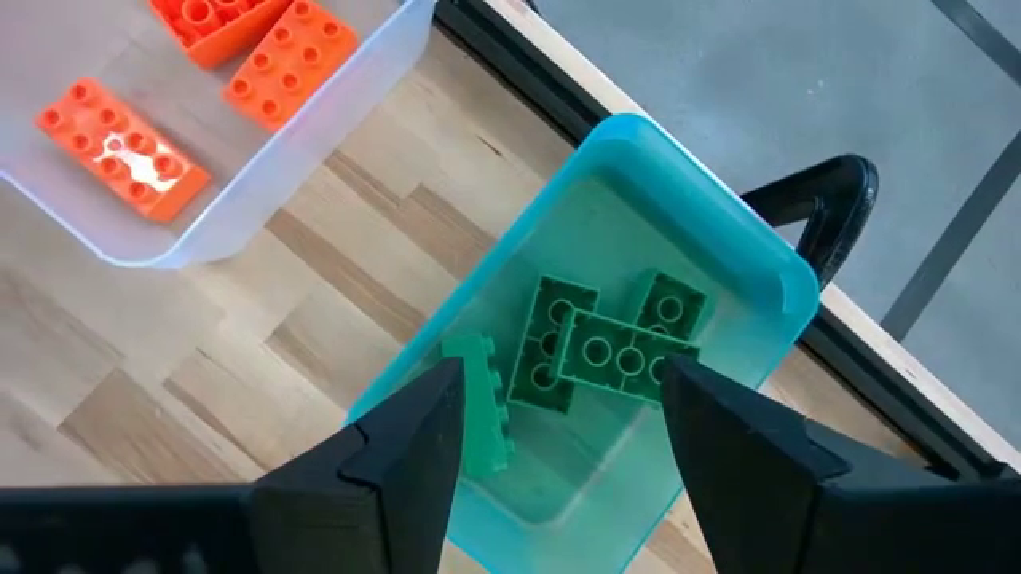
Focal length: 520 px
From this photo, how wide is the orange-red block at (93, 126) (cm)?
3.2 centimeters

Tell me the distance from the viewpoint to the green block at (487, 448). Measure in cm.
23.6 centimeters

